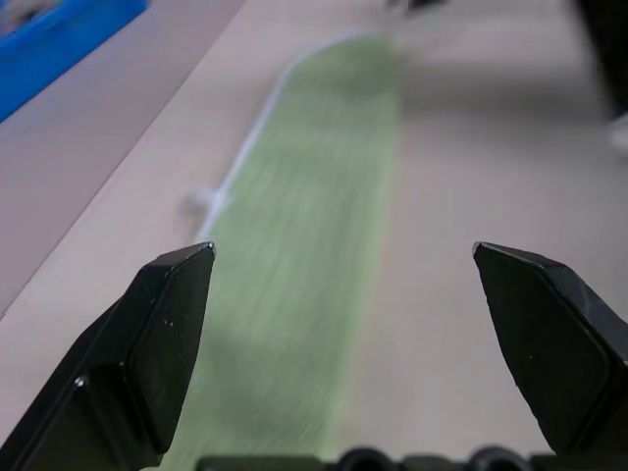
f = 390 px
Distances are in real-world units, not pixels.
**How far do you reckon the point at 257,115 is from the point at 589,365?**
That's roughly 32.9 centimetres.

**how far is it the point at 315,334 to the point at 251,393**
Close to 4.5 centimetres.

**Can you tell how far the point at 257,115 is from the camera?**
34.9 centimetres from the camera.

